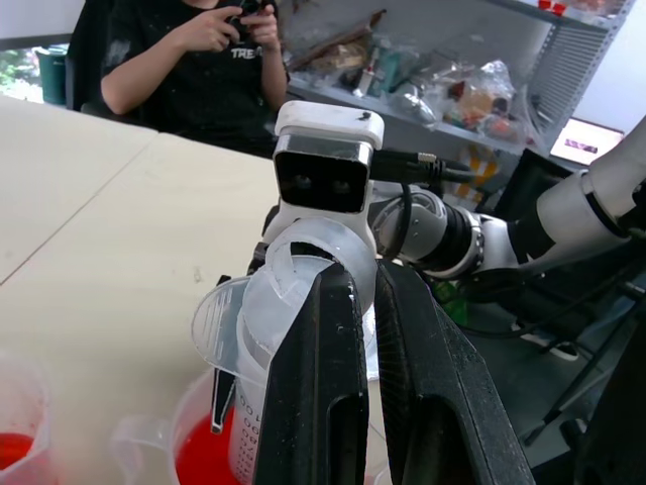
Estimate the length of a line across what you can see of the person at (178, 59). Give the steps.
Actual size ≈ 43.7 cm
Edges: (106, 44), (288, 82)
Size in pixels = √((288 - 106)² + (82 - 44)²) = 186 px
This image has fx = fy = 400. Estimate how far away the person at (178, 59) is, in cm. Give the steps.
Distance from the camera = focal length × actual size / size in pixels = 400 × 43.7 / 186 = 94.0 cm
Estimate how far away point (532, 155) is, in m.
1.07
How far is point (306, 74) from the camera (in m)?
1.41
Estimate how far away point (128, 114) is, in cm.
93.9
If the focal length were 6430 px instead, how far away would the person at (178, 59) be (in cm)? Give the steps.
Distance from the camera = focal length × actual size / size in pixels = 6430 × 43.7 / 186 = 1510.7 cm
